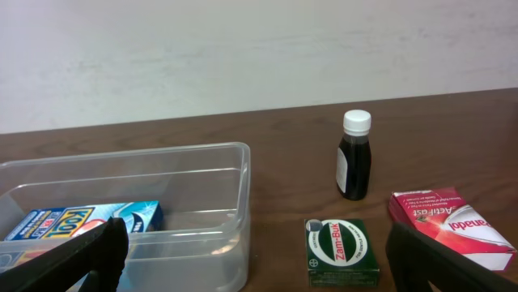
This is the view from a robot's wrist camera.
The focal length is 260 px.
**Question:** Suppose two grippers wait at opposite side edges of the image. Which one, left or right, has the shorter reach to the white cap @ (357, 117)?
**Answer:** Right.

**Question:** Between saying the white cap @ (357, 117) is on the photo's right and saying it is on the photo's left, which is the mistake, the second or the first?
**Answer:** The second.

